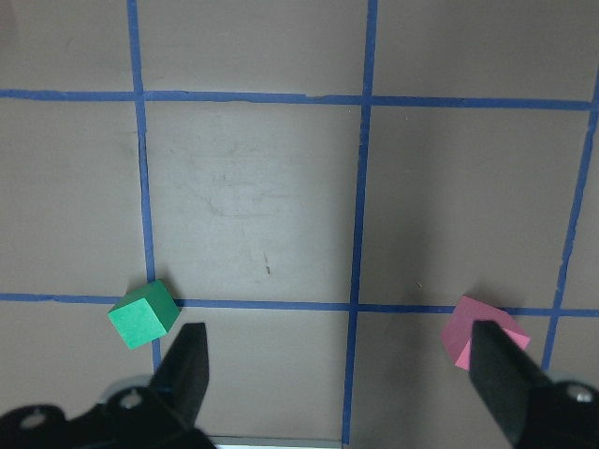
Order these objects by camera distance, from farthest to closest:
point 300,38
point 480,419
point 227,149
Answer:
point 480,419, point 227,149, point 300,38

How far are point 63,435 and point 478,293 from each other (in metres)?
0.490

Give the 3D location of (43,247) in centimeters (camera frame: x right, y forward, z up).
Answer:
(-30.4, 50.3, -2.8)

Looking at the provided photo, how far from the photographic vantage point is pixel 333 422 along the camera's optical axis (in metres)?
0.561

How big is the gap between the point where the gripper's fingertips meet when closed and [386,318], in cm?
37.9

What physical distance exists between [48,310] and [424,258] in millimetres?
450

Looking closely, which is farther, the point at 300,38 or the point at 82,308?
the point at 82,308

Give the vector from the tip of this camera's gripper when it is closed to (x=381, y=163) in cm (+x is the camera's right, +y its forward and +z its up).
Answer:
(6.8, 31.4, 10.4)

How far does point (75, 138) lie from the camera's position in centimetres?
47.0

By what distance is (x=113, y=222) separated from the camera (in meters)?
0.494

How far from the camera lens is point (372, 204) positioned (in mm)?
485

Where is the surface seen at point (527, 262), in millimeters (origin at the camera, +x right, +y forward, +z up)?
(252, 501, -45)

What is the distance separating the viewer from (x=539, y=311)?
0.516 meters

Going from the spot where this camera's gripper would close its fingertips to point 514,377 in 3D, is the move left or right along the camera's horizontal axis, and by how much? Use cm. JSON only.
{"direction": "right", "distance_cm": 4.2}

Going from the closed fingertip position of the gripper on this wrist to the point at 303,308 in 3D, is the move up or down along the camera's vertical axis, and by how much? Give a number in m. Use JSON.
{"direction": "down", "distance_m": 0.062}

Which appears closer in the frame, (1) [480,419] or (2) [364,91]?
(2) [364,91]

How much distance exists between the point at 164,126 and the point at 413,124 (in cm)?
26.4

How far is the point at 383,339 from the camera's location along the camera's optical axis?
528mm

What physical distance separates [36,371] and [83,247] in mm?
184

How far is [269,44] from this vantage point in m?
0.443

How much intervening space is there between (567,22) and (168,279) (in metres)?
0.504

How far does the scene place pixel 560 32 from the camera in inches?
17.21

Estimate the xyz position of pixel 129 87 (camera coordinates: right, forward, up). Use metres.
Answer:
(-0.185, 0.456, 0.142)

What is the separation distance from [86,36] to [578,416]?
506 millimetres

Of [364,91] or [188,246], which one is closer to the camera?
[364,91]

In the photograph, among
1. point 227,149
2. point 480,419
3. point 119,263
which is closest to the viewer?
point 227,149

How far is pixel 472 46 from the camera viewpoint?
0.441 metres
